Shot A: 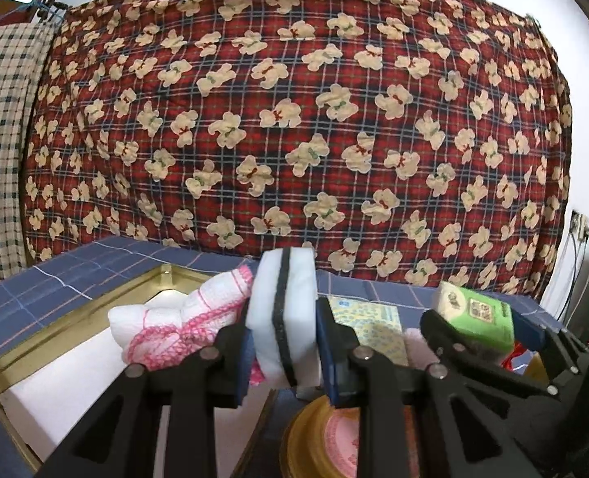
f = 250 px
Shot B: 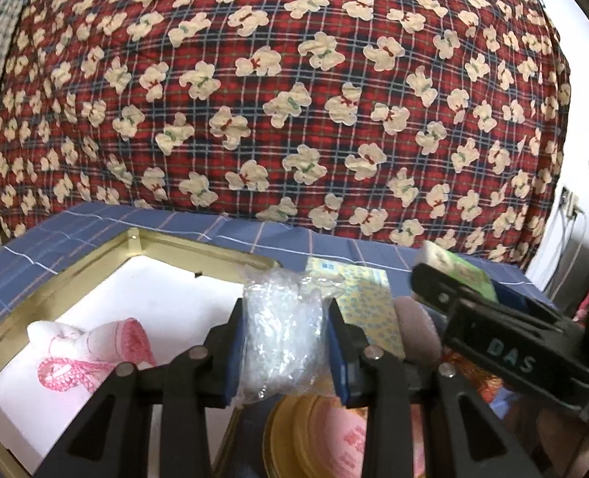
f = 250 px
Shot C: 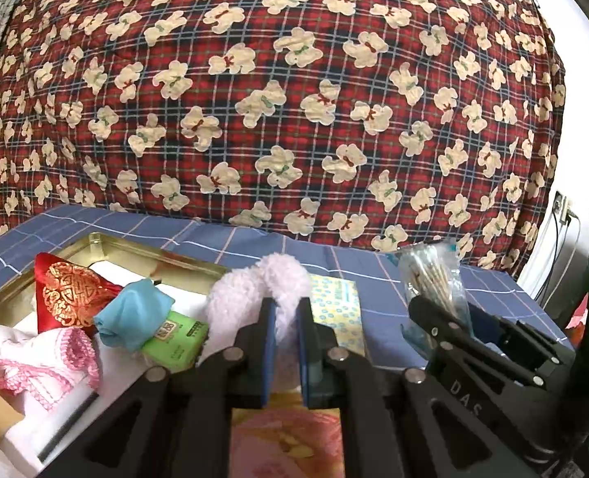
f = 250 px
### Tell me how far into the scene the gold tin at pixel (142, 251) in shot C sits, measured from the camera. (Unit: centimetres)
23.2 centimeters

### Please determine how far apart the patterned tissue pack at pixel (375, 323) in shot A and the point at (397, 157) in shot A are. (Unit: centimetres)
32.5 centimeters

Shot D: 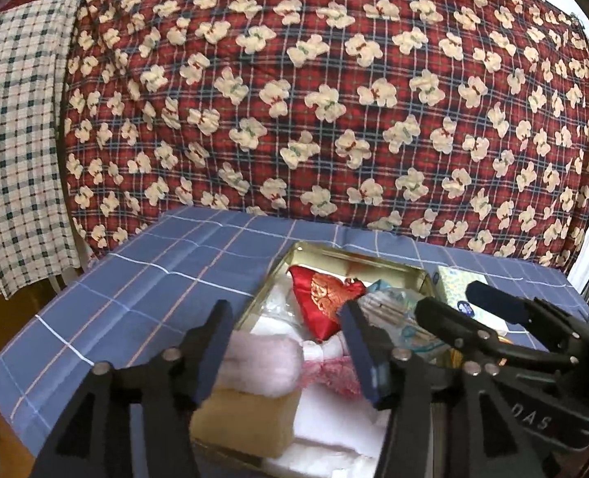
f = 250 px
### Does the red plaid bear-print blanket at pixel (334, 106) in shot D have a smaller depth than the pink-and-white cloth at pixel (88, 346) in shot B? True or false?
false

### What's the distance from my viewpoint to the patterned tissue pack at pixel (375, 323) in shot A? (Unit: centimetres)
23.5 centimeters

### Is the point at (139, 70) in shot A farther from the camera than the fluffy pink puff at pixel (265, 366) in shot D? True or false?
true

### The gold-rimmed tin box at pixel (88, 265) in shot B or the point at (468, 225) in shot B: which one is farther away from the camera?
the point at (468, 225) in shot B

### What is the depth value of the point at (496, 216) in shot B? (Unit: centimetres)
46.8 centimeters

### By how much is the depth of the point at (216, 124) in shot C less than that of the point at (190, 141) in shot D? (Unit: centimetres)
13.8 centimeters

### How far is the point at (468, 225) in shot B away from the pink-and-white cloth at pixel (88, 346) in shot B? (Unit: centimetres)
65.8 centimeters

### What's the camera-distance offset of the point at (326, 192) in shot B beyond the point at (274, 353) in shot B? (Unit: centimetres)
34.6 centimeters

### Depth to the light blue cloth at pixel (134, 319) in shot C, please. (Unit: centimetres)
14.1 centimeters

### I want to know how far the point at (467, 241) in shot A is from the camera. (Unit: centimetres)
46.8 centimeters

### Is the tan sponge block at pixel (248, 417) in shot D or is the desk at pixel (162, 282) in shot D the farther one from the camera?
the desk

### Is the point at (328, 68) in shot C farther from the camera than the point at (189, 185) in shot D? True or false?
false

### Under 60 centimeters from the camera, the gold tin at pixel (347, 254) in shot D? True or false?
true

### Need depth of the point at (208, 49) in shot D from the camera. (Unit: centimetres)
38.1 centimeters

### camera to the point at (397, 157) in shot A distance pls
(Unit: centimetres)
42.6 centimeters

